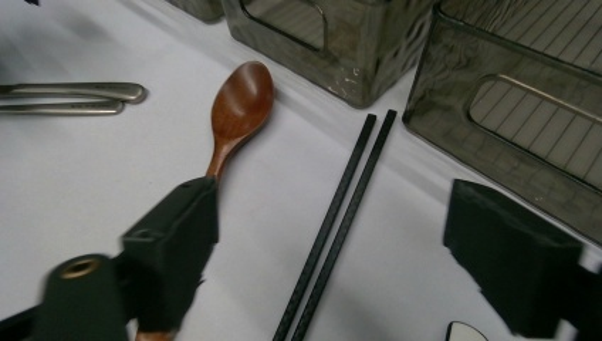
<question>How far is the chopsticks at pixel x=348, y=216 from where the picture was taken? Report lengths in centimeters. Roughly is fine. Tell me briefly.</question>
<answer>The distance between the lens and the chopsticks at pixel x=348, y=216 is 17 cm.</answer>
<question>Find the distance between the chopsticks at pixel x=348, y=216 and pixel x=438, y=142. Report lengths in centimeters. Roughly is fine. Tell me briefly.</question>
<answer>The estimated distance from pixel x=438, y=142 to the chopsticks at pixel x=348, y=216 is 7 cm.</answer>
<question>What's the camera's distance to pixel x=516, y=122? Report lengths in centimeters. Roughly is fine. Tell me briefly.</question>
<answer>Measured from the camera, pixel x=516, y=122 is 19 cm away.</answer>
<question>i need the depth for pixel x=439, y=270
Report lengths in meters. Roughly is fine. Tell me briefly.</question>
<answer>Relative to the camera, pixel x=439, y=270 sits at a depth of 0.15 m.</answer>
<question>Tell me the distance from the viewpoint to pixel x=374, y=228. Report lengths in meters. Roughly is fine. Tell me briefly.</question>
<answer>The distance from the camera to pixel x=374, y=228 is 0.17 m.</answer>
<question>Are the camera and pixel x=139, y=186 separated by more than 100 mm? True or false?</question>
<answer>true</answer>
